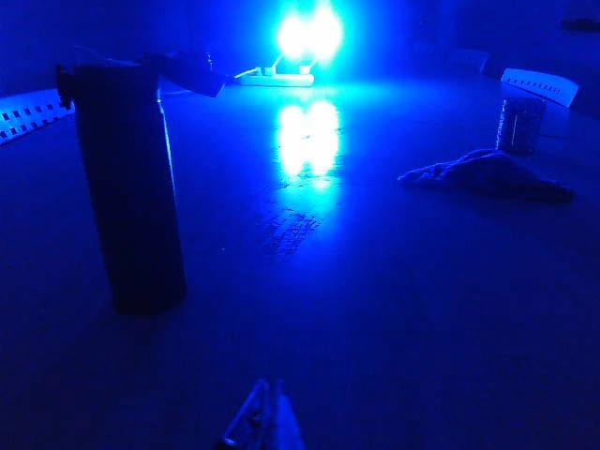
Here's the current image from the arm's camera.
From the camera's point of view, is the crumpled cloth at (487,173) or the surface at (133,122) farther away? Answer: The crumpled cloth at (487,173)
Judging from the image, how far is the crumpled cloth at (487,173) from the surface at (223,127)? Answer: 64.8cm
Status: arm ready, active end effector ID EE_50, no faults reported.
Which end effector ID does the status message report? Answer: The status message reports end effector ID EE_50.
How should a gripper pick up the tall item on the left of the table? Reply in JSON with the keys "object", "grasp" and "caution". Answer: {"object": "tall bottle", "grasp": "close around the middle of the body from the side", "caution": "keep it upright because the lid looks open and there may be liquid inside"}
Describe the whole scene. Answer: A dark table is lit by a glaring lamp at its far end, with the glow reflected on the tabletop. A tall bottle with its lid open stands on the left, and a crumpled cloth and a short cylindrical container are on the right. Parts of chairs with perforated backs show around the edges, and the tip of a gripper is at the bottom.
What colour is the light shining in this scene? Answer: Bright blue
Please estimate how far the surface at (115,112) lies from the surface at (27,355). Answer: 20.3cm
